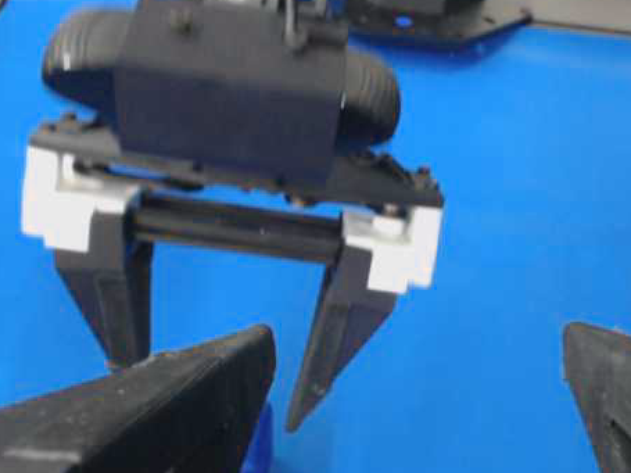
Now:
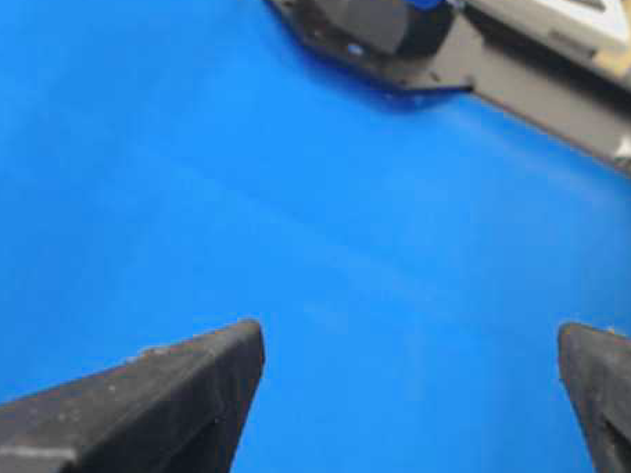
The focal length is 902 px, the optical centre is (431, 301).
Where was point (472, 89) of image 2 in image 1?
[530, 19]
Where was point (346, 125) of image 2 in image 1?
[415, 94]
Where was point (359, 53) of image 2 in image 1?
[409, 23]
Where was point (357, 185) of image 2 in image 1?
[440, 145]
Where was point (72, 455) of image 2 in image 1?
on the gripper
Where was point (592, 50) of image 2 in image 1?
out of view
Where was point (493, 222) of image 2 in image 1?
[586, 137]
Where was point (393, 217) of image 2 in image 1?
[483, 163]
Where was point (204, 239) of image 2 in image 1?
hidden
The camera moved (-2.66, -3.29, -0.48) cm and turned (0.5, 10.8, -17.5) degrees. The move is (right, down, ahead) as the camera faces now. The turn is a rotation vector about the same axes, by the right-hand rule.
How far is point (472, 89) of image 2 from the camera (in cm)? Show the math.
Same point in image 1: (530, 19)
Lens distortion: small
With the camera's turn undone = (530, 19) rotated by (-0.5, -10.8, 17.5) degrees = (440, 47)
Shift in y = 47 - 89 = -42 px
Pixels from centre = 47 - 301 = -254 px
Depth = (focal length · move down - pixels from centre · move ahead) / shift = (902 · (-3.29) - (-254) · (-0.48)) / (-42) = (-2967.58 - 121.92) / (-42) = -3089.5 / (-42) = 73.6 cm
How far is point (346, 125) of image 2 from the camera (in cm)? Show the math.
Same point in image 1: (415, 94)
Lens distortion: small
With the camera's turn undone = (415, 94) rotated by (-0.5, -10.8, 17.5) degrees = (309, 78)
Shift in y = 78 - 125 = -47 px
Pixels from centre = 78 - 301 = -223 px
Depth = (focal length · move down - pixels from centre · move ahead) / shift = (902 · (-3.29) - (-223) · (-0.48)) / (-47) = (-2967.58 - 107.04) / (-47) = -3074.62 / (-47) = 65.4 cm
